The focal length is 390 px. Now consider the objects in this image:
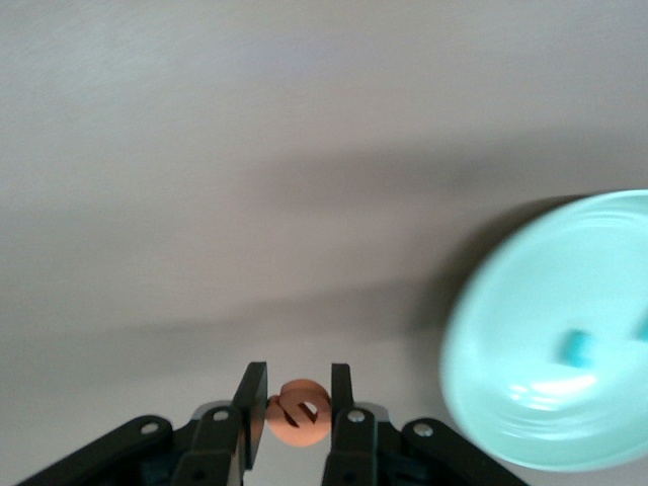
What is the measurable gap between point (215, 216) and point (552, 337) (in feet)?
0.759

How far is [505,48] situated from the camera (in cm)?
20.6

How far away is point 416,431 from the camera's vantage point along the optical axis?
107 millimetres

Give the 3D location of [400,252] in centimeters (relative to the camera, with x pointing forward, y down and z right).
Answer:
(23.8, 0.5, 4.5)

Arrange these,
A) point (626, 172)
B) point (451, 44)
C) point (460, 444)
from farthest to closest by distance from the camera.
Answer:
1. point (626, 172)
2. point (451, 44)
3. point (460, 444)

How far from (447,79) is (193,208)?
15.6 centimetres

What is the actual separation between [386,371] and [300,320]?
70 millimetres

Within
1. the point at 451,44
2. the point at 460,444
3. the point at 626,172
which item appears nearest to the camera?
the point at 460,444

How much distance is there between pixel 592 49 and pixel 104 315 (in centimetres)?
31.7

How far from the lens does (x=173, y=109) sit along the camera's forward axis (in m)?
0.204

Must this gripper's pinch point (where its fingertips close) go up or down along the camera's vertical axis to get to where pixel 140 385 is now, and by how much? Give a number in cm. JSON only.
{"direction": "down", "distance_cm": 3.2}

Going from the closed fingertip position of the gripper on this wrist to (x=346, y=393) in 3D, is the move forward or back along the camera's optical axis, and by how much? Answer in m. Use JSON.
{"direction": "back", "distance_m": 0.031}

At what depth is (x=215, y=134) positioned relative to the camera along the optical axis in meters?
0.210

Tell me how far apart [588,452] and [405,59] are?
0.293m

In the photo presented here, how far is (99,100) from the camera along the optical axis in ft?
0.658

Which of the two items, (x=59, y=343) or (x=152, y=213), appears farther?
(x=59, y=343)

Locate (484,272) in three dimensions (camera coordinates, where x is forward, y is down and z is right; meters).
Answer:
(0.221, 0.016, 0.089)

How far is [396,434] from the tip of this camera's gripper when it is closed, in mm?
58

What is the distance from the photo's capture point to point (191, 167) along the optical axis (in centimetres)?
21.4

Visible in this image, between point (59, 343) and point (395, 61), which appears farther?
point (59, 343)

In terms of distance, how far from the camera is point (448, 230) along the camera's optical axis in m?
0.236

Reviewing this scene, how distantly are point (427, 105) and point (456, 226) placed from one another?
0.072 meters

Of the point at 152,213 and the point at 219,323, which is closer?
the point at 152,213

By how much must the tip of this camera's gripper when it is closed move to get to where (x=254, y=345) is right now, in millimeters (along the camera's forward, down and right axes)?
(88, 5, -35)

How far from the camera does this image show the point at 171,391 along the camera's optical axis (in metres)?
0.258

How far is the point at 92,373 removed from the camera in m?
0.250

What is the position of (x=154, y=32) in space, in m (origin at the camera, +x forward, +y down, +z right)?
(0.193, -0.105, -0.086)
